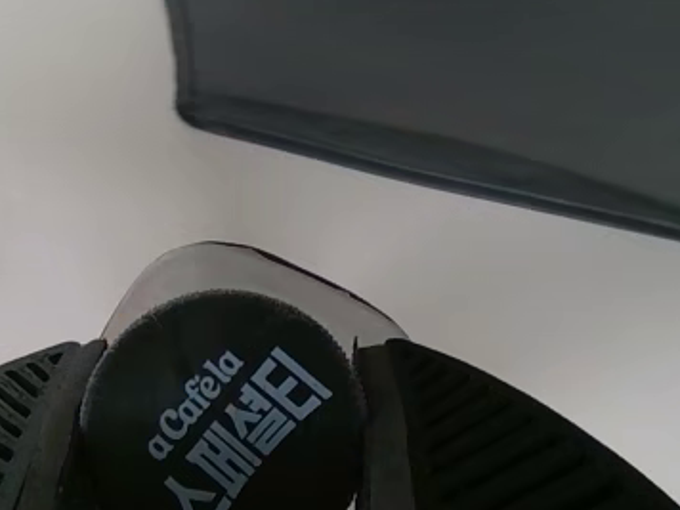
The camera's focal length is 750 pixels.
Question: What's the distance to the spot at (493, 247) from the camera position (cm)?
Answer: 35.4 cm or so.

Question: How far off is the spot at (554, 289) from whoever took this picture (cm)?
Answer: Maybe 35.2 cm.

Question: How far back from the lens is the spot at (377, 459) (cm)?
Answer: Approximately 8.7 cm.

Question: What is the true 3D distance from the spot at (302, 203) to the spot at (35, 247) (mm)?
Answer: Close to 123 mm.

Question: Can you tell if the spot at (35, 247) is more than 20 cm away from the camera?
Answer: Yes

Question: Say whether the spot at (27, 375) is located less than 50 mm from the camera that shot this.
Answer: No

